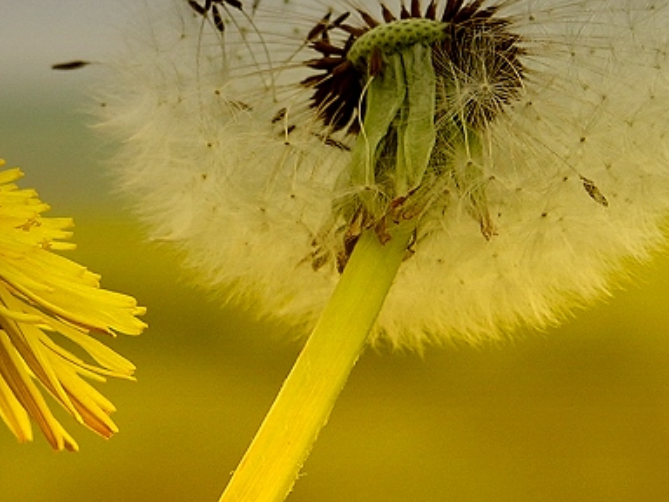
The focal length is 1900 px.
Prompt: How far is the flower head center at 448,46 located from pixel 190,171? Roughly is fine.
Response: 0.02 m

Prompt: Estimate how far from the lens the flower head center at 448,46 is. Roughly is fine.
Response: 0.12 m

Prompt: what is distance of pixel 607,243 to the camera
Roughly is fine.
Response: 0.13 m

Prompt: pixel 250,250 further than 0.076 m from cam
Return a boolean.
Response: true

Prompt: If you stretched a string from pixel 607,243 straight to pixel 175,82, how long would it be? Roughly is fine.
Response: 0.03 m

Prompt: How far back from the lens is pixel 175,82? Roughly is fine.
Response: 0.14 m

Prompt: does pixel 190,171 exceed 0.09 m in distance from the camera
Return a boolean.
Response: true

